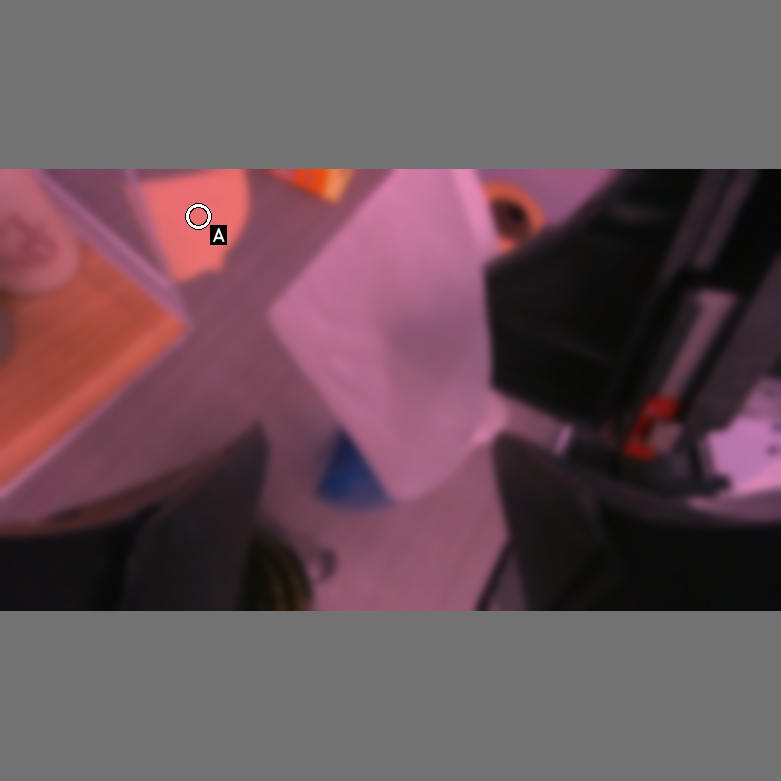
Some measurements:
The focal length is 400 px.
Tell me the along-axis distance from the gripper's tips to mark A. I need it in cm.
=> Roughly 31.5 cm
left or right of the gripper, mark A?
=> Left
